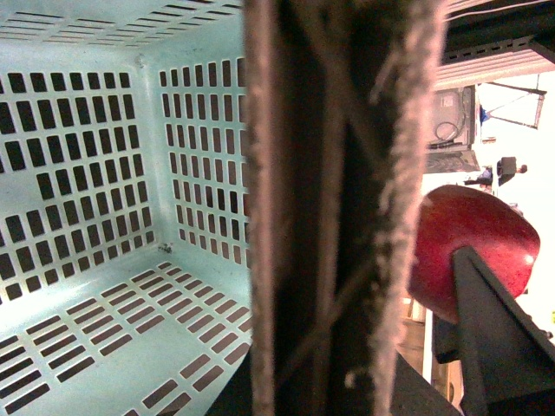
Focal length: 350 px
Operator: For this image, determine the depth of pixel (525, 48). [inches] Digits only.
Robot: 26.5
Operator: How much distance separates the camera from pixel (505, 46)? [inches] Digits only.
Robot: 27.2
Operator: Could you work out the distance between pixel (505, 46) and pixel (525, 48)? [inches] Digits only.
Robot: 1.4
